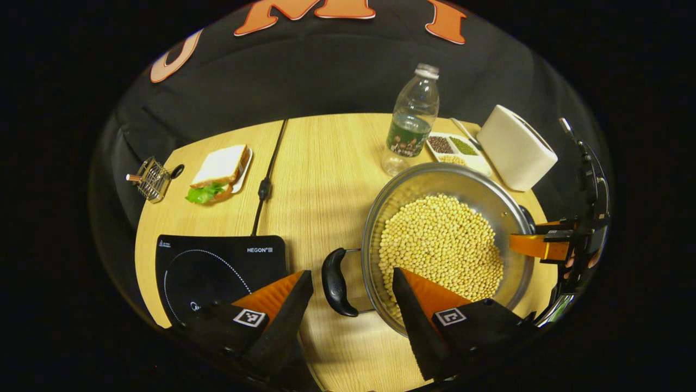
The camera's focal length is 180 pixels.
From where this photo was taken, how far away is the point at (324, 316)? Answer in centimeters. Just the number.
16.5
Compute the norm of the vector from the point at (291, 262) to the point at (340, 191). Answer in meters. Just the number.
0.140
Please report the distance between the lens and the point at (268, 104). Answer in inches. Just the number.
14.3
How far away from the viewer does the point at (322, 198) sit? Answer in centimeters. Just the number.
26.3
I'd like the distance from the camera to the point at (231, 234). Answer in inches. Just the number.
8.6
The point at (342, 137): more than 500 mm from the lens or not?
no
